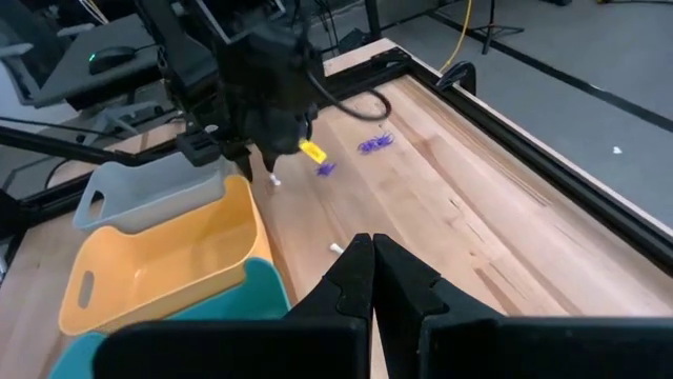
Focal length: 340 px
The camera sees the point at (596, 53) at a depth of 204.4 centimetres.
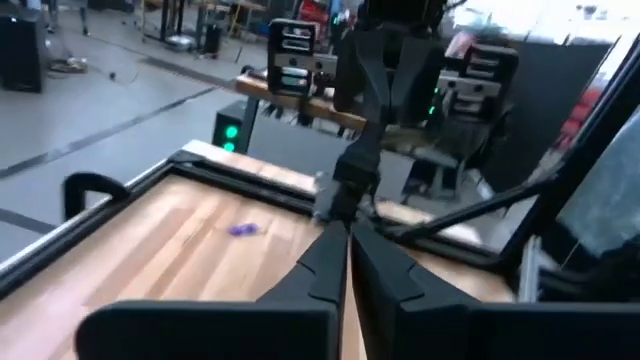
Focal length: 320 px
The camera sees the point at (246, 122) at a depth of 167.9 centimetres.
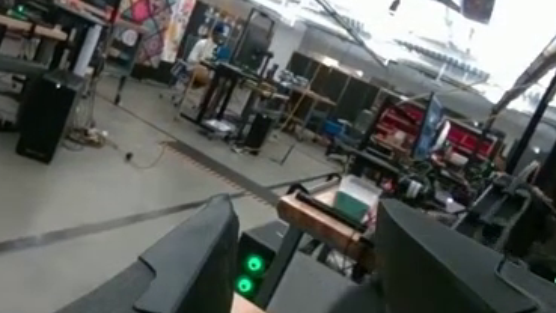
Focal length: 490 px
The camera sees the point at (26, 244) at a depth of 242.4 centimetres.
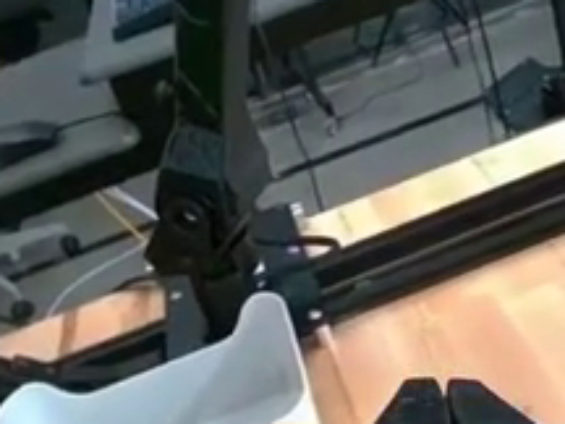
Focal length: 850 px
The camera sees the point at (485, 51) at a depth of 337.2 centimetres.
